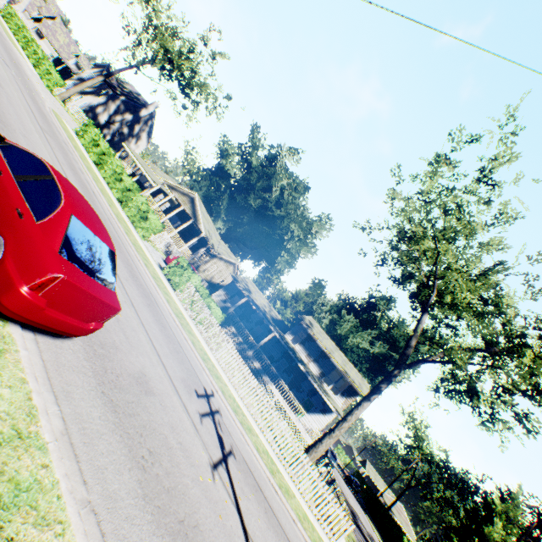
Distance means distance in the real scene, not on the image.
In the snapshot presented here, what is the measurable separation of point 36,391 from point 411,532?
315ft

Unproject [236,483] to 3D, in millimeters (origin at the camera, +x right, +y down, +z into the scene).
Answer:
(-939, 5807, 7418)

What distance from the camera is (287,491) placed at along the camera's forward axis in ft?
35.7

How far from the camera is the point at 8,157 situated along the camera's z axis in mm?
4598

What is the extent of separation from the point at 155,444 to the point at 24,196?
4.91 metres

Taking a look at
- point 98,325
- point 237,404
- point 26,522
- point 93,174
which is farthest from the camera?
point 93,174

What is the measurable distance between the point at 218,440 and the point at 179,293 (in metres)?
10.7

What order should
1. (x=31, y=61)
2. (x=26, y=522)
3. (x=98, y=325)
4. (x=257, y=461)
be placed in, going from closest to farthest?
1. (x=26, y=522)
2. (x=98, y=325)
3. (x=257, y=461)
4. (x=31, y=61)

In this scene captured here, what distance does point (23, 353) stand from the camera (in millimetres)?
3748

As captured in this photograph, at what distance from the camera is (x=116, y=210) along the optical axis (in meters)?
17.8

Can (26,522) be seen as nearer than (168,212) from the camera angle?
Yes

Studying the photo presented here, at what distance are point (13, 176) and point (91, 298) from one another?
2381 millimetres

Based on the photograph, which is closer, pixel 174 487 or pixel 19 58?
pixel 174 487

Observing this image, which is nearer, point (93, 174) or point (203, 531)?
point (203, 531)

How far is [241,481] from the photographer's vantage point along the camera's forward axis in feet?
25.6

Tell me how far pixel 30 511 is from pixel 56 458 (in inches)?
24.6

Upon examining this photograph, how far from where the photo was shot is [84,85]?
114 feet

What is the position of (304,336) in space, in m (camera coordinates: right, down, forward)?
(4.08, 8.01, 33.06)

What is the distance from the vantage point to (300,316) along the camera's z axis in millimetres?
32625

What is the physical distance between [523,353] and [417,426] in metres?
45.1

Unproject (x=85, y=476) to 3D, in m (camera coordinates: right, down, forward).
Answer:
(-2.41, 2.67, 3.52)

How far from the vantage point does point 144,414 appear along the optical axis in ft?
18.4

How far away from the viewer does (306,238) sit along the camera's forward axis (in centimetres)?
5925
